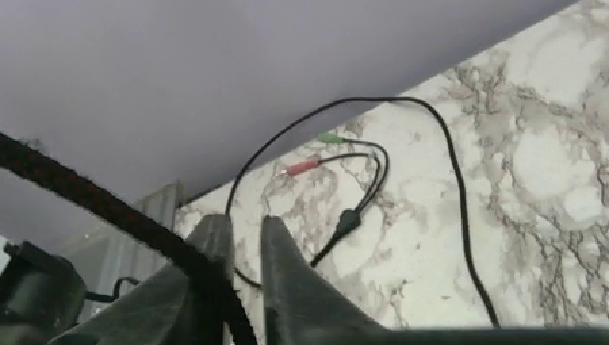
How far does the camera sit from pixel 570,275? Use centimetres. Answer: 37.1 cm
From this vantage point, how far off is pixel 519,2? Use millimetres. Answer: 641 mm
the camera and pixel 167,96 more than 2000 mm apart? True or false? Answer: False
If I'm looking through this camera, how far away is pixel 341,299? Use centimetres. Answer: 9.3 cm
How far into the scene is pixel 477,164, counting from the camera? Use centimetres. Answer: 48.8 cm
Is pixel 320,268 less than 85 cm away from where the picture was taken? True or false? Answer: True
